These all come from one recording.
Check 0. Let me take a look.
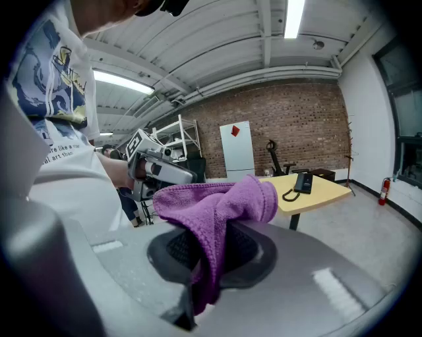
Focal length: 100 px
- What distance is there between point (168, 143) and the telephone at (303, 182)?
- 314 cm
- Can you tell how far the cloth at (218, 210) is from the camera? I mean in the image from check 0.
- 9 cm
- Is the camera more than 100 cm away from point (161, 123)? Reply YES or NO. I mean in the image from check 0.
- YES
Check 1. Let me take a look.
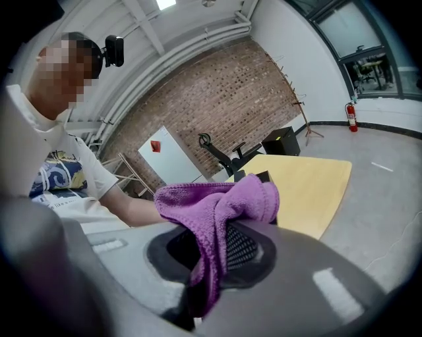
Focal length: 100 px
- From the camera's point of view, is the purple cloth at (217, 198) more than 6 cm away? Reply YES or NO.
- YES
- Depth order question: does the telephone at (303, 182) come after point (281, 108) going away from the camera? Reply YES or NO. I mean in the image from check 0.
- NO
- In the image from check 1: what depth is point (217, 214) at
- 8 cm
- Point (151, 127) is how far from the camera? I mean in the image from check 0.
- 318 cm
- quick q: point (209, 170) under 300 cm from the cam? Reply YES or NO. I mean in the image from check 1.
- YES
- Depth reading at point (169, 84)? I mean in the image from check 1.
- 142 cm
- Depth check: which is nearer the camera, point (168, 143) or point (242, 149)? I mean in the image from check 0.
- point (242, 149)
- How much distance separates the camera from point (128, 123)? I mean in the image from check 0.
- 300 cm
